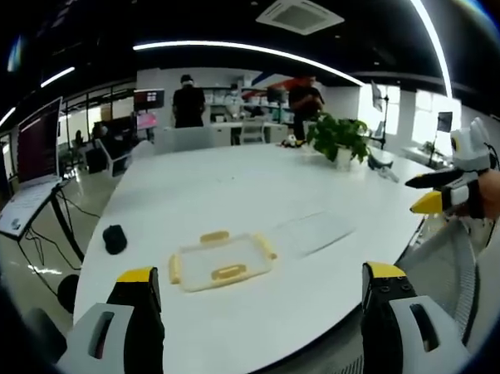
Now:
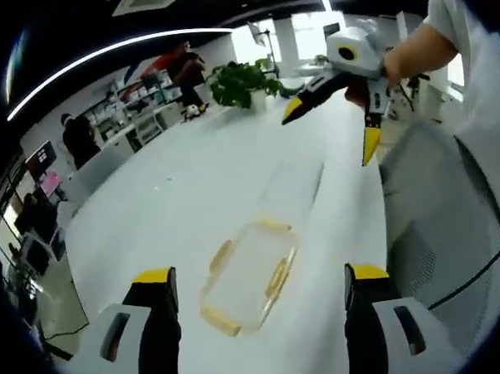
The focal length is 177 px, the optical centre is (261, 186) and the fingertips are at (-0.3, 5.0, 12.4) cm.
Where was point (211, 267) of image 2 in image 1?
[201, 239]
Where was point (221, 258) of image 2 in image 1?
[212, 239]
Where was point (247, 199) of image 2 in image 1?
[266, 221]
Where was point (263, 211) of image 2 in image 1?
[267, 234]
